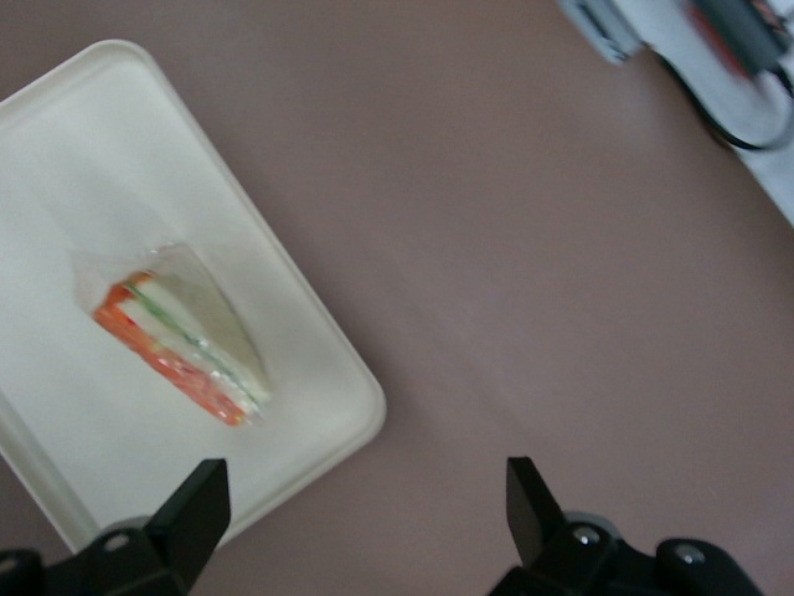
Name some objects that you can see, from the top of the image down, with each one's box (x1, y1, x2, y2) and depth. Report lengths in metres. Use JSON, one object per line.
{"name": "white plastic tray", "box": [0, 41, 385, 549], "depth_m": 0.380}
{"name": "wrapped sandwich", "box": [93, 246, 269, 426], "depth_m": 0.286}

